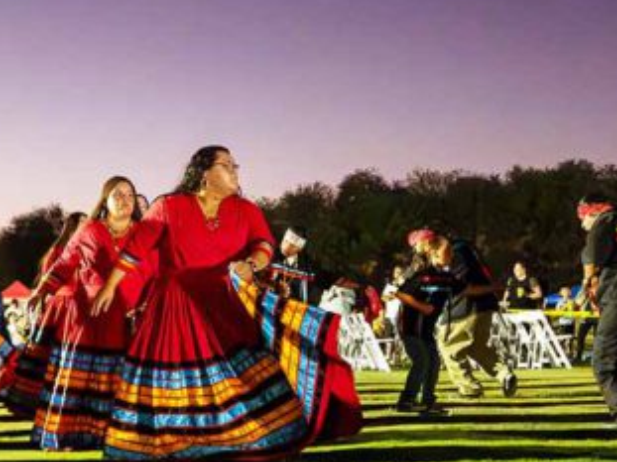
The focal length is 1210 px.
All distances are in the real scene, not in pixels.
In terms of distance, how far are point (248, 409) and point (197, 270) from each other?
1.07 m

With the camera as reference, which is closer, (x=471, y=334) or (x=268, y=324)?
(x=268, y=324)

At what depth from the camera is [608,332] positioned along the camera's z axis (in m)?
9.76

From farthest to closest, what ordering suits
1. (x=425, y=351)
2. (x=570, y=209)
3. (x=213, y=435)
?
(x=570, y=209) > (x=425, y=351) > (x=213, y=435)

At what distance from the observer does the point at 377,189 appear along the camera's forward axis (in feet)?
222

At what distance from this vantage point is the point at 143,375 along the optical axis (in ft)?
27.4

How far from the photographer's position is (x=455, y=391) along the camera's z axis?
52.4 feet

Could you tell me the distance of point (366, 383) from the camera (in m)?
18.4

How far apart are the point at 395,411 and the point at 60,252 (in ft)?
12.8

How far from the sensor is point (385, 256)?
205 feet

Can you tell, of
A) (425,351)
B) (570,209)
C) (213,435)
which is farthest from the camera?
(570,209)

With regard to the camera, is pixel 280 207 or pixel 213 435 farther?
pixel 280 207

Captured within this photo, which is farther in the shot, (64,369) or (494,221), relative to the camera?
(494,221)

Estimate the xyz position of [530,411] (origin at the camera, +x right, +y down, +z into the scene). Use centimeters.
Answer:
(222, 181, 1212)

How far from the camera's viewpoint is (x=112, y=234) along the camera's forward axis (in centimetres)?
1008

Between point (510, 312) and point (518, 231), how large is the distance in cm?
3799

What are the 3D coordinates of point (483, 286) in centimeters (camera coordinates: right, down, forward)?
(191, 61, 1338)

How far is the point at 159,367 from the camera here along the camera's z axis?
835 cm

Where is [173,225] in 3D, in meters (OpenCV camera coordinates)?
(-0.94, -0.04, 8.41)

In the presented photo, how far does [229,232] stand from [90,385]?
6.40 ft

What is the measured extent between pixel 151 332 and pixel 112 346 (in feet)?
4.50

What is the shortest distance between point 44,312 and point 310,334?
14.1ft

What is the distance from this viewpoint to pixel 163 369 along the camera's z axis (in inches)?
328
